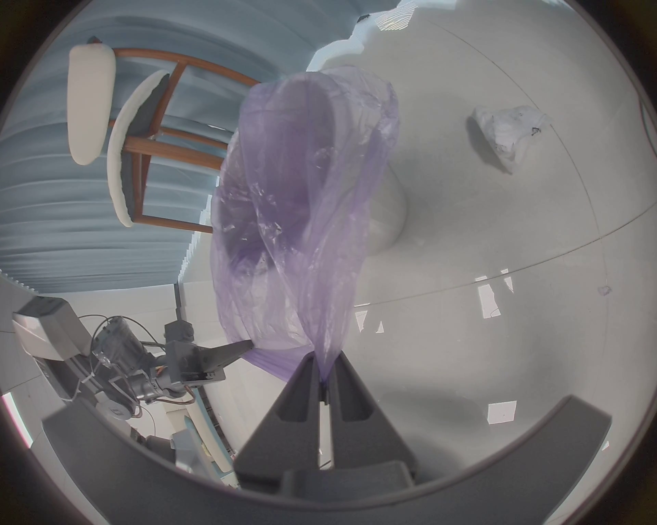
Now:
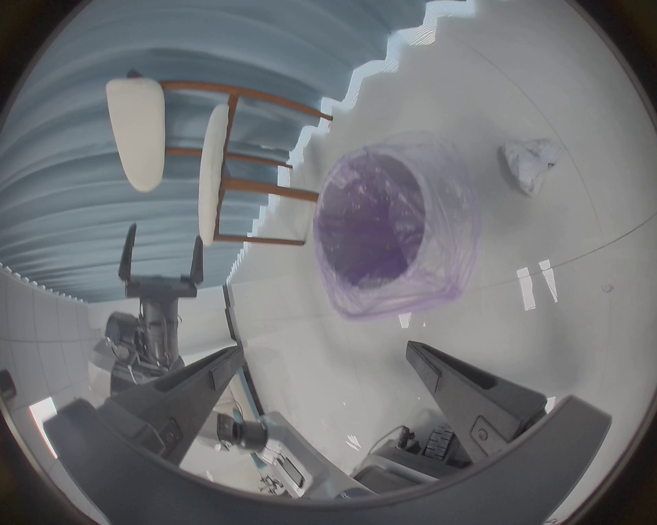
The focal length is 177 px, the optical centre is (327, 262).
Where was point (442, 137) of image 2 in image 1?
[400, 109]
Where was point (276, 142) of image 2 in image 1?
[227, 122]
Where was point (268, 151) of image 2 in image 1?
[216, 131]
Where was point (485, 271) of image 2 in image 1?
[448, 269]
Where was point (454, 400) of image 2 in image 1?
on the gripper
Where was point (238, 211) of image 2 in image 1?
[183, 198]
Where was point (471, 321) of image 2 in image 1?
[429, 335]
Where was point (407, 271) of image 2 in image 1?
[300, 245]
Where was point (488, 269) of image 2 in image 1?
[453, 266]
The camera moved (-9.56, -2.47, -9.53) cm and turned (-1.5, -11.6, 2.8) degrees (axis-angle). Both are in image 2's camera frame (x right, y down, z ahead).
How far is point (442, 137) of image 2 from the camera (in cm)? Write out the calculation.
In image 1: (400, 109)
Lens distortion: too large to triangulate
Estimated depth ~ 32.9 cm
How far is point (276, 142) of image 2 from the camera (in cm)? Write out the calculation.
In image 1: (227, 122)
Lens distortion: too large to triangulate
Estimated depth ~ 71.2 cm
